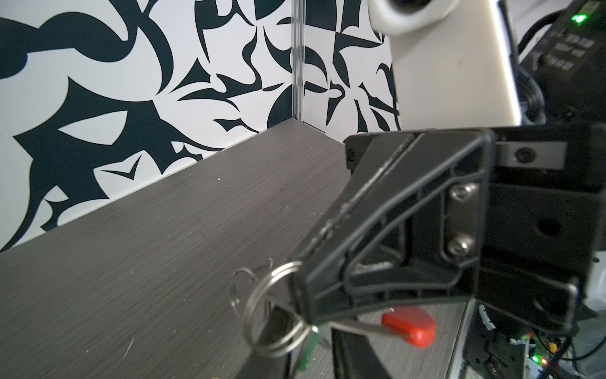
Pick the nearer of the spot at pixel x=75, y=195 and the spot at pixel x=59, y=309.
the spot at pixel x=59, y=309
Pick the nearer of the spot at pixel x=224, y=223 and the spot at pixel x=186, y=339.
the spot at pixel x=186, y=339
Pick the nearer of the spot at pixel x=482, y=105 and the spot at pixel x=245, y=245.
the spot at pixel x=482, y=105
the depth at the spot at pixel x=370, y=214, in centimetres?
6.6 centimetres
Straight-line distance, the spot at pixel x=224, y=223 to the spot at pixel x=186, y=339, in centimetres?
21.0 centimetres
